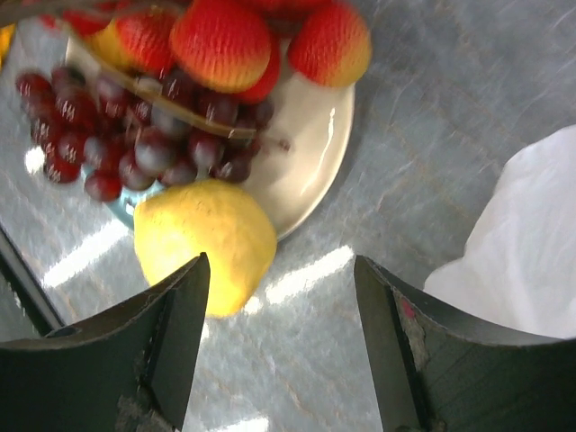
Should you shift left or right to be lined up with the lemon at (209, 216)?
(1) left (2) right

(1) left

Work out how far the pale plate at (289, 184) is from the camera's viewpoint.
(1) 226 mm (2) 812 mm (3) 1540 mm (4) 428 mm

(1) 226 mm

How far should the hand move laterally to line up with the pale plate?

right 4 mm

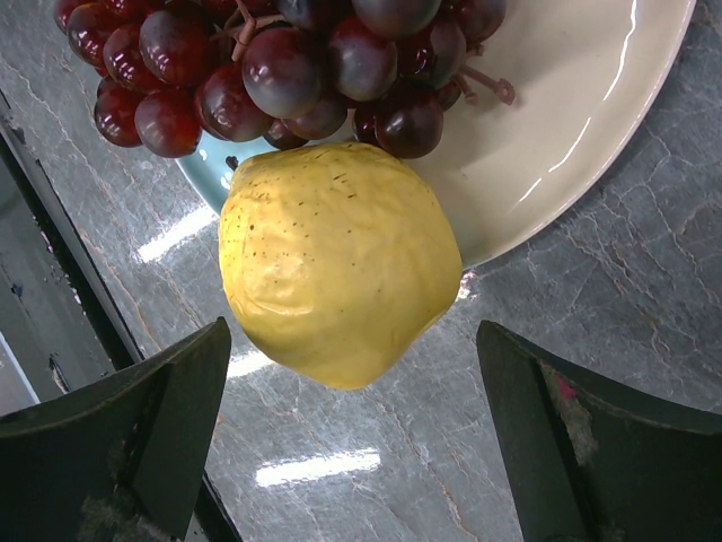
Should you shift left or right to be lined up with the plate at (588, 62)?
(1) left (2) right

(2) right

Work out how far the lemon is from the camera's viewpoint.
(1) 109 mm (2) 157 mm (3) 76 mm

(1) 109 mm

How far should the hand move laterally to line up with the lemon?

left 2 mm

